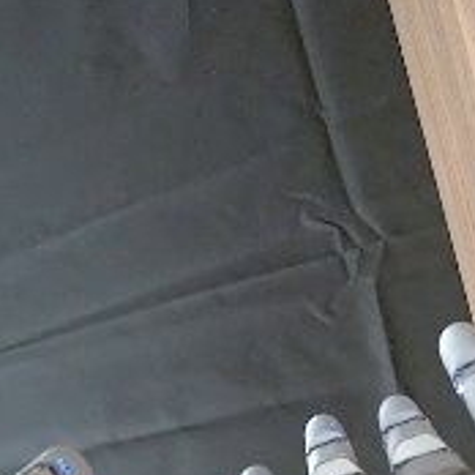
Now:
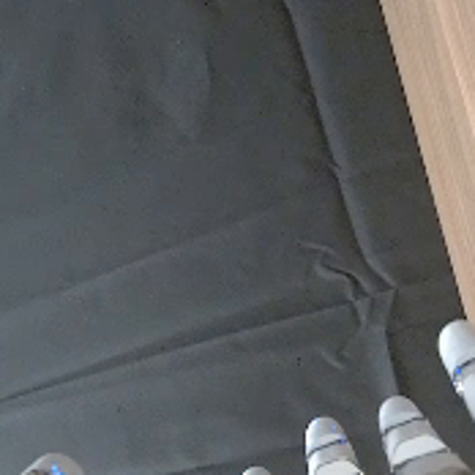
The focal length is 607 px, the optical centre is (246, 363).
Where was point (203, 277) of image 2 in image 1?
[184, 228]
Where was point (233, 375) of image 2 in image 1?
[216, 331]
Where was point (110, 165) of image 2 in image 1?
[85, 111]
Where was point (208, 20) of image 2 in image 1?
out of view
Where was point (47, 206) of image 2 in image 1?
[19, 155]
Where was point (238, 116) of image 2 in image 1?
[221, 57]
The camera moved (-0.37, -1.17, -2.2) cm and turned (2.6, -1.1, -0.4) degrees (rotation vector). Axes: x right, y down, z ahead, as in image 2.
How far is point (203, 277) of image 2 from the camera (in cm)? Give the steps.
In image 1: (184, 228)
Lens distortion: small, but non-square pixels can throw off triangulation
Estimated depth ≈ 57.6 cm
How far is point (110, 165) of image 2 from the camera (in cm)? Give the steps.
In image 1: (85, 111)
Lens distortion: small, but non-square pixels can throw off triangulation
Estimated depth ≈ 62.5 cm
